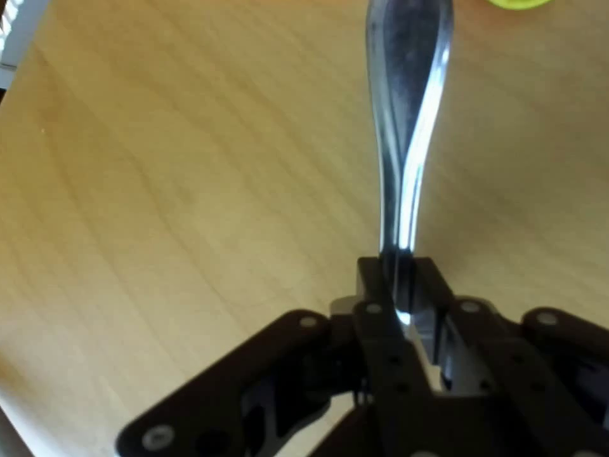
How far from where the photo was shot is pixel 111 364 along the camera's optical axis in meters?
0.270

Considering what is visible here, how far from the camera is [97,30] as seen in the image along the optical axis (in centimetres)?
22.1

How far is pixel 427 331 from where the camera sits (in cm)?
14.6

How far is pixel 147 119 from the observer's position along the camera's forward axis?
0.221 metres

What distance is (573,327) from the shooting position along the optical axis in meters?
0.114

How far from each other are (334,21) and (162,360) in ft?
0.626

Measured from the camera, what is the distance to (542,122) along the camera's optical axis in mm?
157

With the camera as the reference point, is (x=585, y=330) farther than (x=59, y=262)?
No

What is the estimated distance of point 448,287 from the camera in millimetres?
141

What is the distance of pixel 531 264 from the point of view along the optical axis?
0.550 feet

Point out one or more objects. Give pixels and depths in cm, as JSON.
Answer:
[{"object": "knife handle", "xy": [409, 94], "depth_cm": 14.5}]

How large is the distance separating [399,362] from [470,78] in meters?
0.111

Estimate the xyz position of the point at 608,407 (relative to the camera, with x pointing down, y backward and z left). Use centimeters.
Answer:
(4.1, -10.5, -6.9)

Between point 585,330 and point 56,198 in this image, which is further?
point 56,198

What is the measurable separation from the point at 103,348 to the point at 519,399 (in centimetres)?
24.4

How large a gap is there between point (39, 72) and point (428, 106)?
20.4 cm

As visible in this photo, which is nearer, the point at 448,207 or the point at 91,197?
the point at 448,207

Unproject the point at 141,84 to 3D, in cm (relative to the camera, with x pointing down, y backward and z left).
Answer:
(-6.7, -21.8, 7.6)
